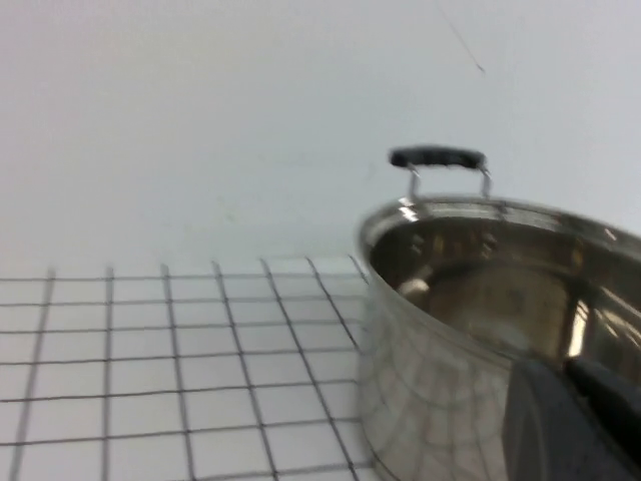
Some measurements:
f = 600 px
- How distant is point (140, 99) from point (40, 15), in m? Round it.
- 0.09 m
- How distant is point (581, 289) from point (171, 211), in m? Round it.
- 0.35 m
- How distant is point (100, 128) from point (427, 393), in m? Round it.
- 0.35 m
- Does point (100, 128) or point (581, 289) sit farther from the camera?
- point (100, 128)
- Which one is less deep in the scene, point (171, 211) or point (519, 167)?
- point (171, 211)
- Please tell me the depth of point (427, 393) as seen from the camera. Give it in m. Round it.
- 0.31 m
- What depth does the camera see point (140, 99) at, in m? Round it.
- 0.50 m
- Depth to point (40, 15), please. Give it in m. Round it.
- 0.45 m
